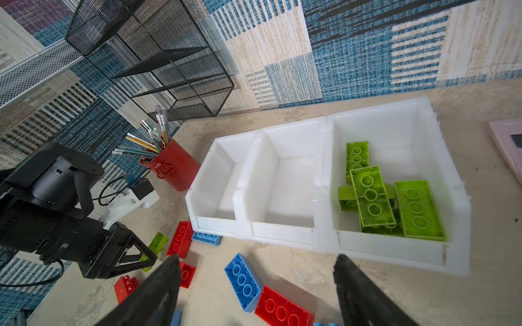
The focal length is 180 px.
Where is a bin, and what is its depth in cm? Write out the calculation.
Position in the image: (389, 248)
Edge pixels: (396, 102), (396, 264)
Apparent size = 264 − 102 = 162 px
Actual size ≈ 18.4 cm
Distance from the camera = focal length × actual size ÷ apparent size = 180 × 18.4 ÷ 162 = 20.4 cm
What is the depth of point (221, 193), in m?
0.40
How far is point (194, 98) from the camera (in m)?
0.66
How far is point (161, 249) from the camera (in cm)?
36.1
